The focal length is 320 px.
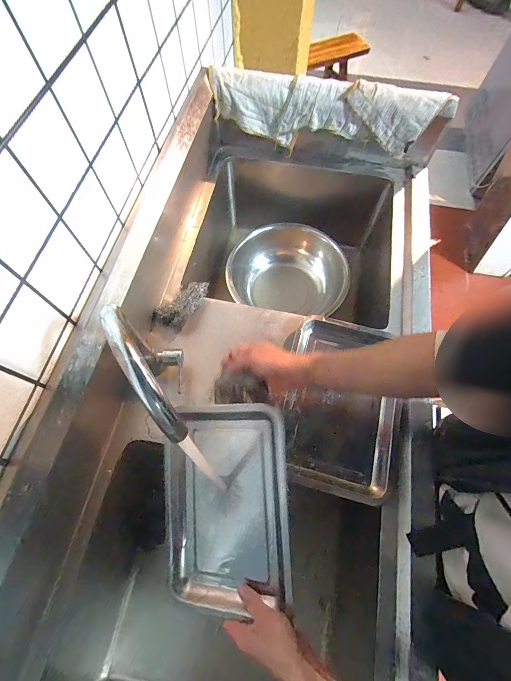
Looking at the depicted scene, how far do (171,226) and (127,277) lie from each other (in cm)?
52.0

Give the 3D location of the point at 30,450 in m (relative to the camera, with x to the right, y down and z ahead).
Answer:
(-0.301, 0.147, 0.421)

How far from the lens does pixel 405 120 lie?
2.352ft

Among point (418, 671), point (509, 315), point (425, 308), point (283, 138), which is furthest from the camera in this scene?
point (509, 315)

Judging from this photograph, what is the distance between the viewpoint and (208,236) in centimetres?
101.6

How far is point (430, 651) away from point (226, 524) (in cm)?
32.3

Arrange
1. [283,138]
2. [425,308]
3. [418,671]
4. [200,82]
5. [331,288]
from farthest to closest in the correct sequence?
[331,288]
[283,138]
[200,82]
[425,308]
[418,671]

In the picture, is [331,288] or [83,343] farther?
[331,288]

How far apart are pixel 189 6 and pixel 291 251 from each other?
58.1cm

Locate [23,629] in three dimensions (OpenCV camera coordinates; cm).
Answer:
(-34.1, 42.5, 46.3)

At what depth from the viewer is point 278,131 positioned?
795 millimetres

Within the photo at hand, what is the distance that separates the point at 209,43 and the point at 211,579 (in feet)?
3.642

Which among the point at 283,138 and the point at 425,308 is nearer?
the point at 425,308

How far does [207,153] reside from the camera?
0.835m

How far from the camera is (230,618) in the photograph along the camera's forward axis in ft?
1.503

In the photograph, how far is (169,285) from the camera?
672mm

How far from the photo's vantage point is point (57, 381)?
1.487 feet

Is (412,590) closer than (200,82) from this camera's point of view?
Yes

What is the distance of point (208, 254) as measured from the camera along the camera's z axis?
1045 mm

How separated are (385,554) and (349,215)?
87.6 centimetres

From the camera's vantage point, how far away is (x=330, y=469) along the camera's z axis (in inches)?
21.30

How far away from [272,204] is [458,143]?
173.0 cm

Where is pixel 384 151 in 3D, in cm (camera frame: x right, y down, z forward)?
(32.3, -47.4, 79.1)
